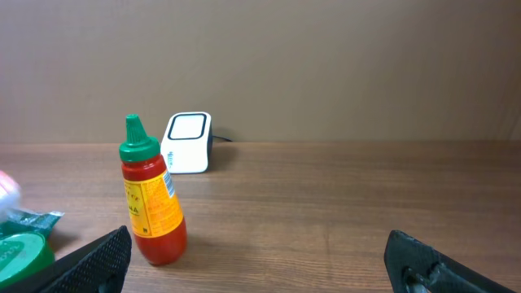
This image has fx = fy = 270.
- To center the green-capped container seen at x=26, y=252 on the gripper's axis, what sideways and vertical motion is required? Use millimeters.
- left: 210 mm; down: 116 mm
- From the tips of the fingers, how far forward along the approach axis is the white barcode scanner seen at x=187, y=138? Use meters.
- approx. 0.400 m
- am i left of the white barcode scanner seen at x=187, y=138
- no
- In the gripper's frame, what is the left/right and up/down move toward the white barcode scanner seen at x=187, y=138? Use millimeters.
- left: 140 mm; down: 130 mm
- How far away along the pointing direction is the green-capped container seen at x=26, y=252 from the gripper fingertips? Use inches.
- approx. 4.0 in
